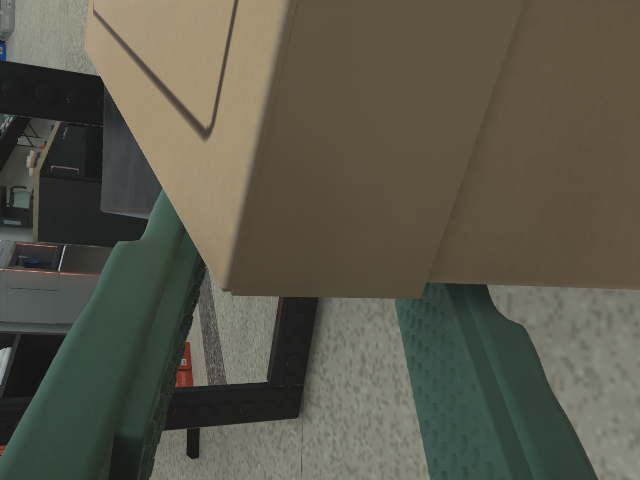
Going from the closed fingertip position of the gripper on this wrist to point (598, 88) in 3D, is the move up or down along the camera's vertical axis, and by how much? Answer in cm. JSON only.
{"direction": "up", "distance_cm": 1.9}

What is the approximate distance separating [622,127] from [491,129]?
2.8 cm

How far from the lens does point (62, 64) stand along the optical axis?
2750mm

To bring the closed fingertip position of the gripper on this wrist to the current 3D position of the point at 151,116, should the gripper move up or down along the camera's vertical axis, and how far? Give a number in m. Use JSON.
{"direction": "up", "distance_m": 0.021}

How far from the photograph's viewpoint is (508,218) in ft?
0.33

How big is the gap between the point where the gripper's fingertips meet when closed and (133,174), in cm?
57.9

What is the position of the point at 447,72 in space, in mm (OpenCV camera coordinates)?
(17, -23, 82)

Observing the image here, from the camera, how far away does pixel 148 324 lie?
0.08 metres

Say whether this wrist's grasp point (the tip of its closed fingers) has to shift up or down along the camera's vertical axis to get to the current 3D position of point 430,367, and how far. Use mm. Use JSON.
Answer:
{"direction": "down", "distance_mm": 28}

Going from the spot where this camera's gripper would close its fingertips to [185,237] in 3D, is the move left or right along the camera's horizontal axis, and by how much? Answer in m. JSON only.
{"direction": "left", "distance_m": 0.021}

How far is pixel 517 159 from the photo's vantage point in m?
0.10

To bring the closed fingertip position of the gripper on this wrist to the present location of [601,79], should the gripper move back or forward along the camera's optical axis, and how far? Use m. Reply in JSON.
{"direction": "back", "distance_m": 0.050}

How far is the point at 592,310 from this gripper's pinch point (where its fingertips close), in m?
0.63

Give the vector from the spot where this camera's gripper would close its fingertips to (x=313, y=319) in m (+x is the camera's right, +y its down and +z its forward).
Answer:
(-0.010, 0.149, 0.962)

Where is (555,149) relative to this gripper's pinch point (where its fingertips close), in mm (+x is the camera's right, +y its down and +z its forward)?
(40, -10, -48)

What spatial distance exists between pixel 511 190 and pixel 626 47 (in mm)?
28

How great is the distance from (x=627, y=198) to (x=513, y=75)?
3.9 centimetres

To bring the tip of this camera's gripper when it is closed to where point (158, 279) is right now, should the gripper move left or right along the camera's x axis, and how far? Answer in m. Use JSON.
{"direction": "left", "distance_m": 0.023}

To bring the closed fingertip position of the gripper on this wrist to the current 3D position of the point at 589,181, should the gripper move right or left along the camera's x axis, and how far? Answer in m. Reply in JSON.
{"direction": "right", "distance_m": 0.048}

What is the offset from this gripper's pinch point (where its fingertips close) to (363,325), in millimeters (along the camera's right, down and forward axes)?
(74, 146, 867)
